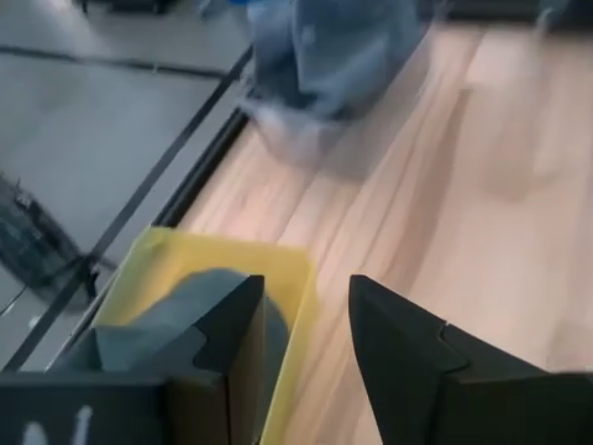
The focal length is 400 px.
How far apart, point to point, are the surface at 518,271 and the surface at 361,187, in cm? Just about 17.1 cm.
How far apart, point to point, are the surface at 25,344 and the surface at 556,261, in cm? Just about 176.2 cm.
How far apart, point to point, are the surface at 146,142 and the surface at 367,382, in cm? Just about 215.1 cm.
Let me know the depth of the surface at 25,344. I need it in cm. It's 148.1 cm away.
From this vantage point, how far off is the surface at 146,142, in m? 2.038 m from the camera.
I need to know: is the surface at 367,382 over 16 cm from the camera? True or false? false
